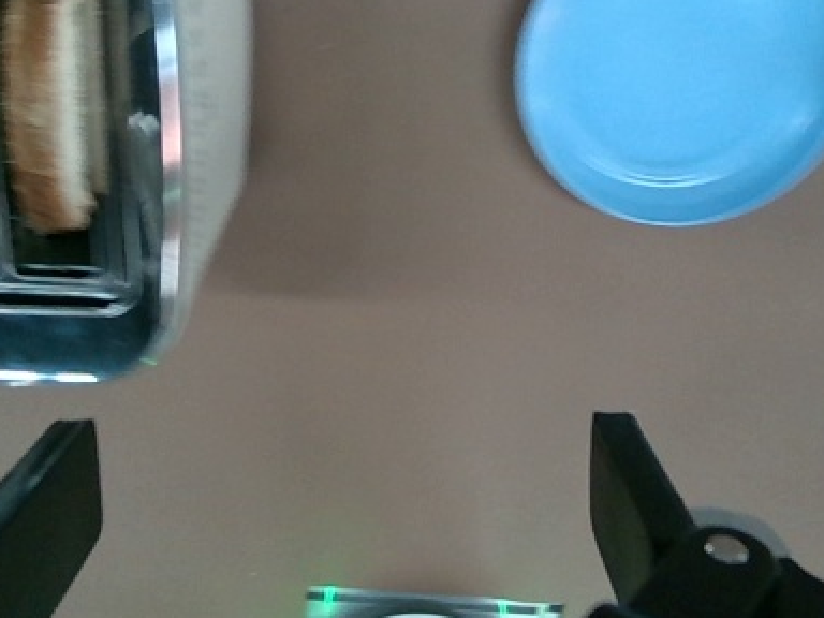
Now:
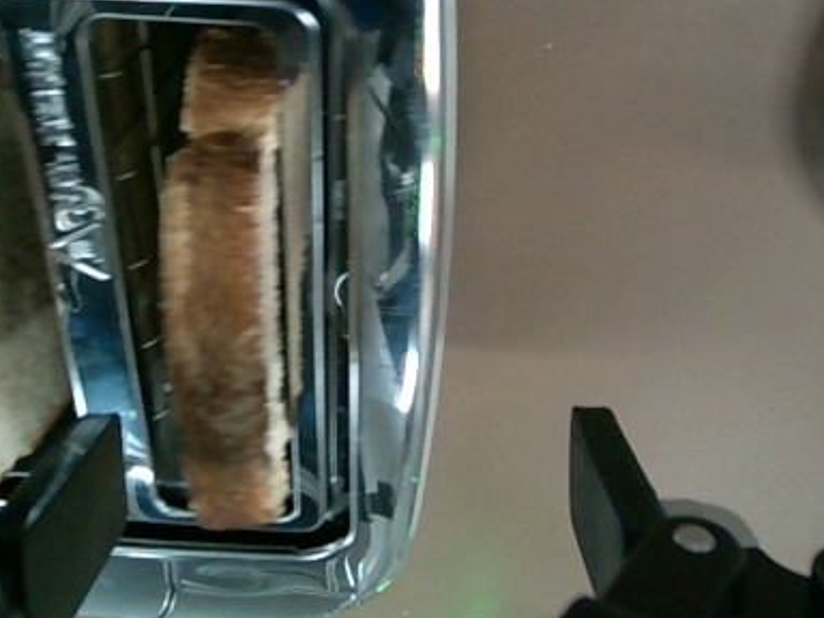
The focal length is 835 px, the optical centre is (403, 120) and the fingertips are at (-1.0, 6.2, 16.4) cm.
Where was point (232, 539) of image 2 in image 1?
[62, 302]
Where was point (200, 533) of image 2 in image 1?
[41, 298]
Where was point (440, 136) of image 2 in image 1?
[172, 10]
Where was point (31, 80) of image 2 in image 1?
out of view
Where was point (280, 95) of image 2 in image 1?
out of view
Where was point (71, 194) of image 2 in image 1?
out of view
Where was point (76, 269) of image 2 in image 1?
out of view
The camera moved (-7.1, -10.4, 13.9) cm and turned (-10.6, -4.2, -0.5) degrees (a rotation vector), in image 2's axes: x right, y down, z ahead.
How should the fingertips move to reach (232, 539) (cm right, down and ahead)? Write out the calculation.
In image 1: (62, 302)
Lens distortion: small
With the camera's turn undone = (62, 302) rotated by (10.6, 4.2, 0.5) degrees = (137, 139)
Disparity in y = 139 - 539 = -400 px
Pixels from centre = 139 - 120 = 19 px
Depth = (focal length · move down - pixels from centre · move ahead) / disparity = (835 · (-10.4) - 19 · 13.9) / (-400) = (-8684 - 264.1) / (-400) = -8948.1 / (-400) = 22.4 cm
Right of the camera = (x - centre x) · depth / focal length = (232 - 403) · 22.4 / 835 = -4.6 cm
Down from the camera = (y - centre y) · depth / focal length = (539 - 120) · 22.4 / 835 = 11.2 cm
From the fingertips = (right, down, depth) - fingertips = (-4.6, 11.2, 22.4) - (-1.0, 6.2, 16.4) = (-3.6, 5.0, 6.0) cm
Between the fingers? no
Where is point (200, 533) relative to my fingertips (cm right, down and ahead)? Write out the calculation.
In image 1: (41, 298)
Lens distortion: small
With the camera's turn undone = (41, 298) rotated by (10.6, 4.2, 0.5) degrees = (118, 135)
Disparity in y = 135 - 533 = -398 px
Pixels from centre = 135 - 120 = 15 px
Depth = (focal length · move down - pixels from centre · move ahead) / disparity = (835 · (-10.4) - 15 · 13.9) / (-398) = (-8684 - 208.5) / (-398) = -8892.5 / (-398) = 22.3 cm
Right of the camera = (x - centre x) · depth / focal length = (200 - 403) · 22.3 / 835 = -5.4 cm
Down from the camera = (y - centre y) · depth / focal length = (533 - 120) · 22.3 / 835 = 11.0 cm
From the fingertips = (right, down, depth) - fingertips = (-5.4, 11.0, 22.3) - (-1.0, 6.2, 16.4) = (-4.4, 4.8, 5.9) cm
Between the fingers? no
